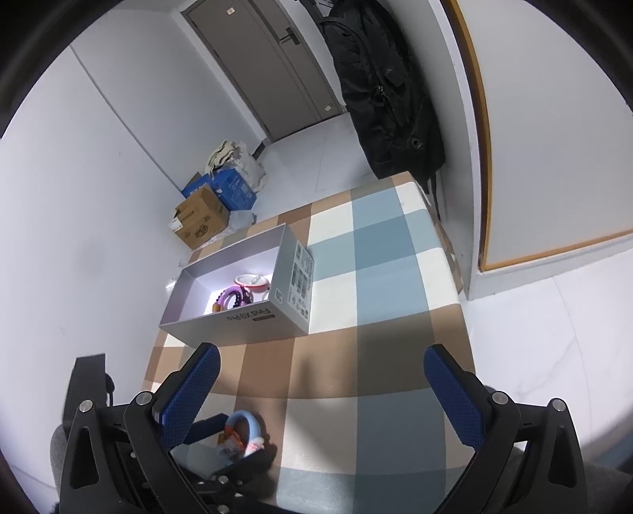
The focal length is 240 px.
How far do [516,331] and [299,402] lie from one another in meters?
0.589

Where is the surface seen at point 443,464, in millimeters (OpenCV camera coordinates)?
(79, 125, 109)

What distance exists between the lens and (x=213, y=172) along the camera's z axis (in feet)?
4.532

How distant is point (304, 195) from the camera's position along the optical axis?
4.273 feet

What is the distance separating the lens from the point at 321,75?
5.784ft

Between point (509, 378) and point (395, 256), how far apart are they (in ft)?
1.618

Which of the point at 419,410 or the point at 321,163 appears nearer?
the point at 419,410

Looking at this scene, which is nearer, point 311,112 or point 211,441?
point 211,441

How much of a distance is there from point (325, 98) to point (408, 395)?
8.488ft

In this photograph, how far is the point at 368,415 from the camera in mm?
157

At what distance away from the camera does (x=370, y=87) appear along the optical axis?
0.324 m

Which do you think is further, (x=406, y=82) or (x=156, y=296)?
(x=156, y=296)

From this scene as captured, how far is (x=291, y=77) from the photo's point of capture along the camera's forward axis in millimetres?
1785

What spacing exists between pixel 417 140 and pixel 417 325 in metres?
0.355

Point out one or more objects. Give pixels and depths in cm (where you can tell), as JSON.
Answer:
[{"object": "purple bracelet", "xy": [234, 297]}, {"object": "black backpack", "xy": [388, 98], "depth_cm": 33.0}, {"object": "pink-white bangle", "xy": [253, 281]}]

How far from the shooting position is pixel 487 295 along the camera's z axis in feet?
1.826

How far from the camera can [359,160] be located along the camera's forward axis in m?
1.298

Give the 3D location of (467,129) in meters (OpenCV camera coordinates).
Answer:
(0.200, -0.201, 0.252)
